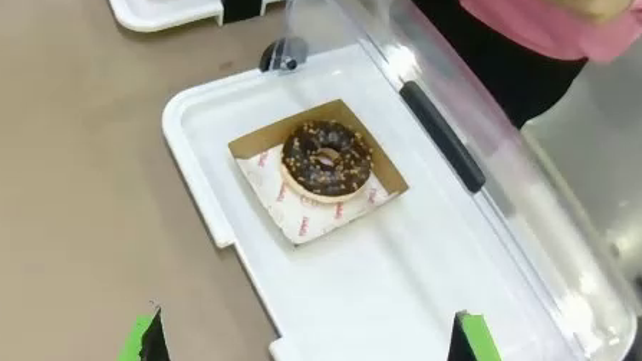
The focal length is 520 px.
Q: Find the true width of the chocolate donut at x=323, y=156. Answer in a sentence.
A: Width-wise, the chocolate donut at x=323, y=156 comes in at 92 mm.
